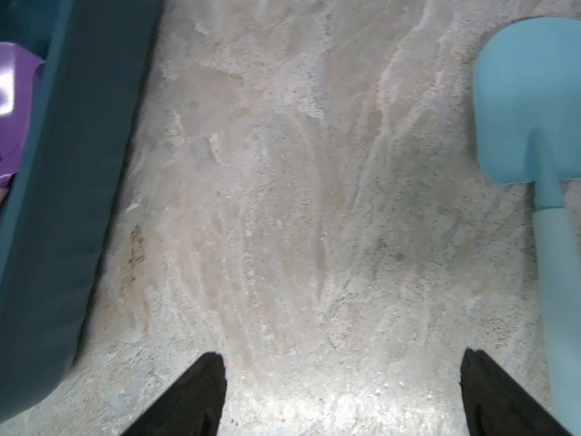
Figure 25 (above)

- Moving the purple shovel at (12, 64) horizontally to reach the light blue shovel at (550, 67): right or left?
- Right.
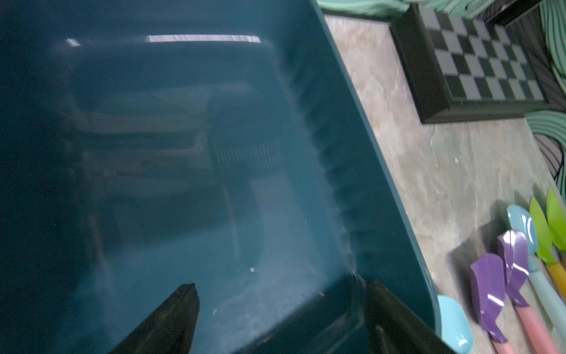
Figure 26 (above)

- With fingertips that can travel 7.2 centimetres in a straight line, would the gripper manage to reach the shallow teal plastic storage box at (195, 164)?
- No.
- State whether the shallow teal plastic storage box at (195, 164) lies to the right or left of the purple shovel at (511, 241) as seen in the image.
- Left.
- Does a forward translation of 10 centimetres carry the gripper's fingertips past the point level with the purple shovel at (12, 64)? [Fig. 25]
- No.
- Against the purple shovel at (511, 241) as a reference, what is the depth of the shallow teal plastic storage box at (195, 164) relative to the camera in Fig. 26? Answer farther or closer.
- Closer.
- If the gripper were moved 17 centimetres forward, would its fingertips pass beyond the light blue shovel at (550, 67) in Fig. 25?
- Yes.
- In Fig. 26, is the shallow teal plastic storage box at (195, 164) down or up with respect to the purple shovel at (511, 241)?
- Up.
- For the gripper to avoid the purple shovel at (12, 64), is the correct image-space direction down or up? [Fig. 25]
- Down.
